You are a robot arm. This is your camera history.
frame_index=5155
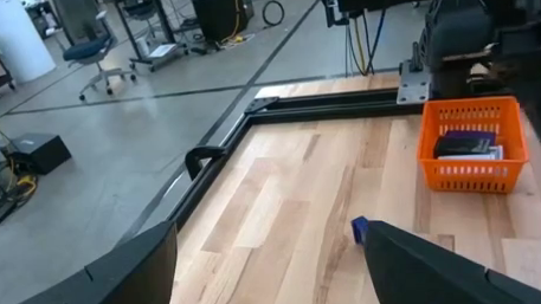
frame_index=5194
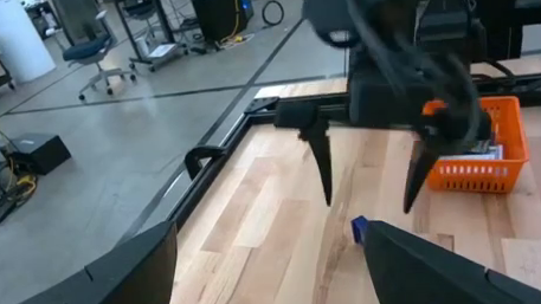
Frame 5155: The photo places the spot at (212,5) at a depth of 4.701 m.
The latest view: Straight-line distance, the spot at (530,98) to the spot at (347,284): 0.428 m.
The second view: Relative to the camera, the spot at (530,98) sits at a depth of 0.611 m.
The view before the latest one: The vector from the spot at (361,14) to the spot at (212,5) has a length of 4.029 m.
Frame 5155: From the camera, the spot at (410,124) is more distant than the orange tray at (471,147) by 0.145 m.
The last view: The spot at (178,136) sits 3.029 m from the camera.
